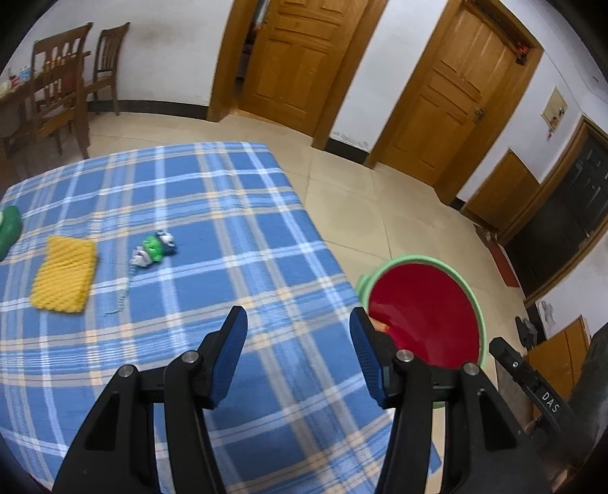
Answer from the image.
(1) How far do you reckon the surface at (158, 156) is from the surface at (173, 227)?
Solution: 0.5 ft
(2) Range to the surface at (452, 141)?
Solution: 5.4 ft
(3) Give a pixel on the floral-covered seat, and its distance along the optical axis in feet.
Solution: I don't see the floral-covered seat anywhere in the frame.
